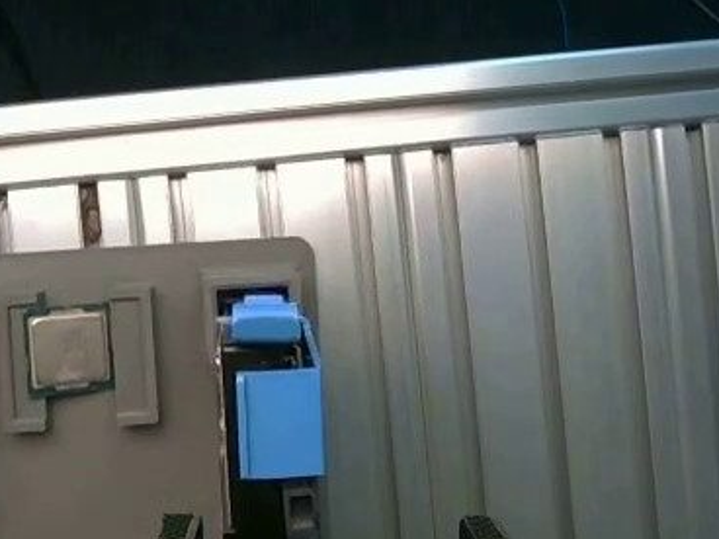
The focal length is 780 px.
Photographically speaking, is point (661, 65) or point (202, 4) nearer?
point (661, 65)

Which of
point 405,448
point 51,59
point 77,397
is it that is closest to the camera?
point 77,397

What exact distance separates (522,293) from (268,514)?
203 millimetres

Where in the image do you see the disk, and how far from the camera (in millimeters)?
[280,424], 187 millimeters

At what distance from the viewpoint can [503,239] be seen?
360 millimetres

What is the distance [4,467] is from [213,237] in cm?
13.5

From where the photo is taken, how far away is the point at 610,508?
369 millimetres

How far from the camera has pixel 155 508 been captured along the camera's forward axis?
333 mm

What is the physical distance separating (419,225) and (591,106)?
9.7 cm

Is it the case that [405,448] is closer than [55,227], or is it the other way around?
[55,227]

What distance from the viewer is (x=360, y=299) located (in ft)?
1.154

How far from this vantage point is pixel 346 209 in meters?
0.350

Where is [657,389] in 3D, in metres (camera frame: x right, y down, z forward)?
(0.137, 0.055, 0.371)

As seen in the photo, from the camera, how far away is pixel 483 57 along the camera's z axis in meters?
1.214

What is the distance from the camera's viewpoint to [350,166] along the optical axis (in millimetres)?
352

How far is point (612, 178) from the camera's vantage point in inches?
14.48

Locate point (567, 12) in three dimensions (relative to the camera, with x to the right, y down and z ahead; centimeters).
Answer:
(32.5, -40.4, 123.0)

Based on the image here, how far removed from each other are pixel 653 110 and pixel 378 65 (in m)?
0.867
